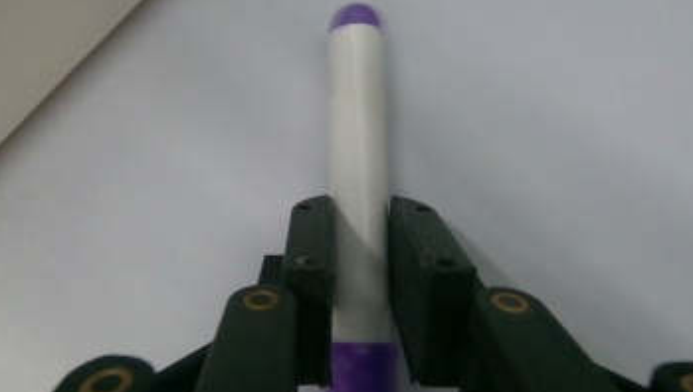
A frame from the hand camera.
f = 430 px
<question>how far is it the white-covered worktop near (591, 111) to the spot at pixel (418, 80)
(Unit: inches)</question>
<answer>1.9 inches</answer>
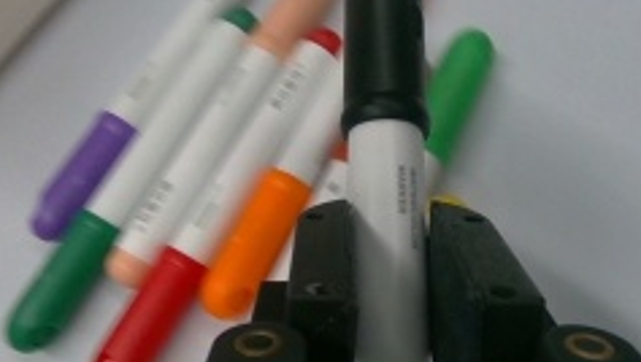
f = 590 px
<question>how far is it the black-capped white marker near (385, 166) to the spot at pixel (339, 298)
(Unit: inches)</question>
<answer>1.3 inches</answer>
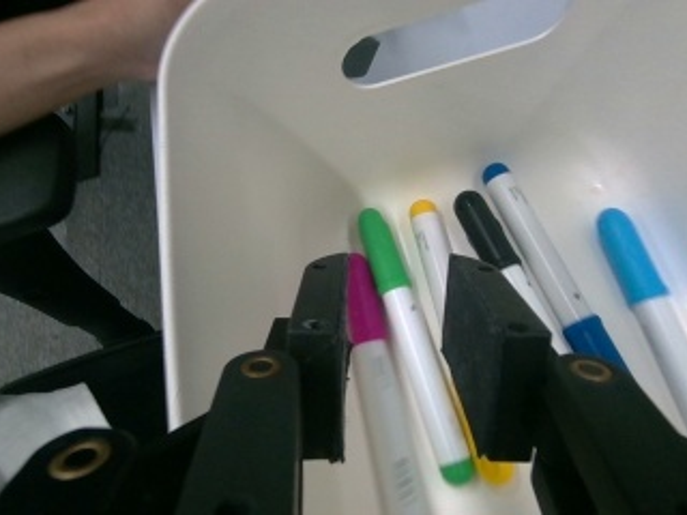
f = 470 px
<question>how far is it the light blue-capped marker near (638, 267) to the black-capped marker near (481, 243)
(Unit: inches)</question>
<answer>2.7 inches</answer>
